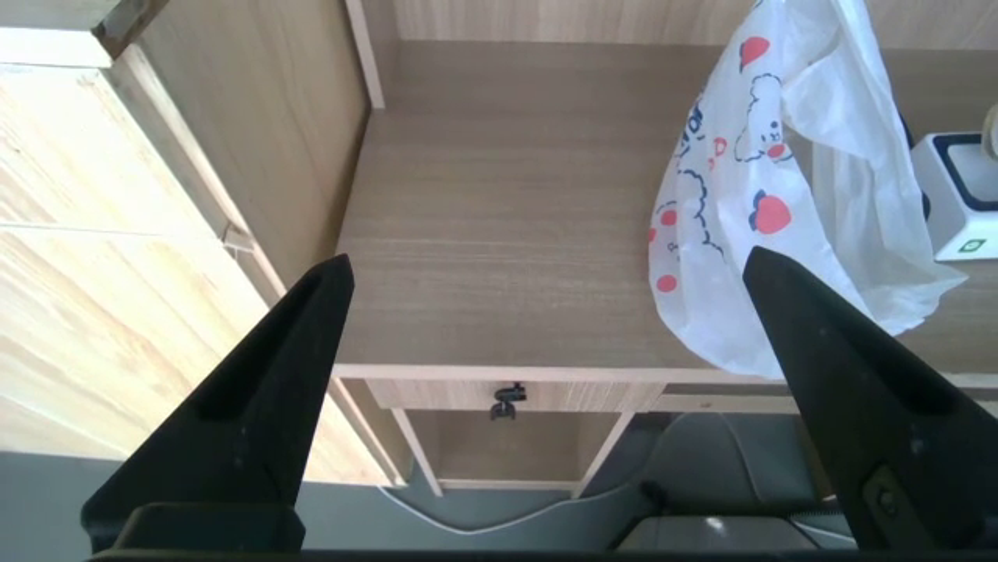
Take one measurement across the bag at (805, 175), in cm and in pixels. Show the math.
True size ≈ 23.8 cm
Opposite edges: (649, 233), (907, 139)
Size in the image = √((907 - 649)² + (233 - 139)²) = 275 px
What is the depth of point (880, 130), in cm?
46.7
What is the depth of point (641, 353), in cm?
43.9
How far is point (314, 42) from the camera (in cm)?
46.4
